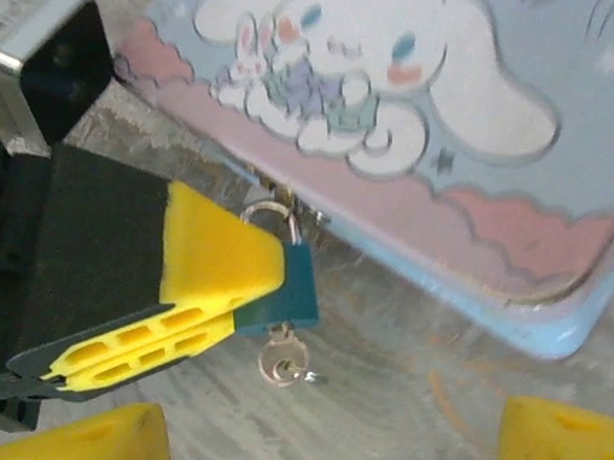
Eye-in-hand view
Where's the padlock relative to the claw, left or right? Use a full sentence.
Relative to the gripper, the padlock is on the left.
Tell me how to nudge the arm so it's aiming right at the cartoon rabbit at (380, 29). Use a full sentence.
Before approaching the cartoon rabbit at (380, 29), the arm must first move 1.4cm to the right and 5.4cm up.
How far forward of the tool tip is the padlock, along the tool axis? Use a full sentence.
To be level with the padlock, the gripper must still advance 6.9cm.
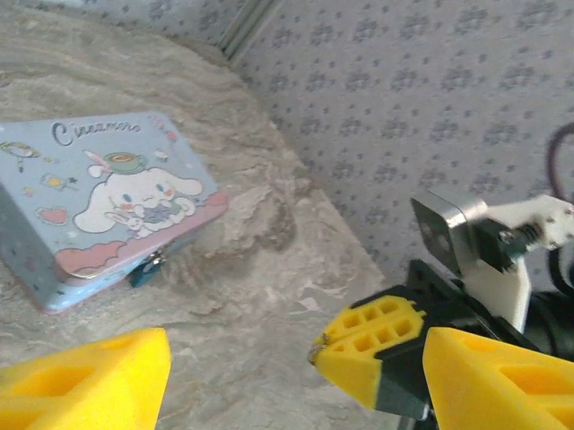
Where's the pale blue picture tin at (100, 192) relative to the claw, left or right? Use a full sentence.
Relative to the gripper, the pale blue picture tin is on the left.
How far forward of the tool tip is the pale blue picture tin, along the tool axis? Use a full sentence.
To be level with the pale blue picture tin, the gripper must still advance 18.1cm.
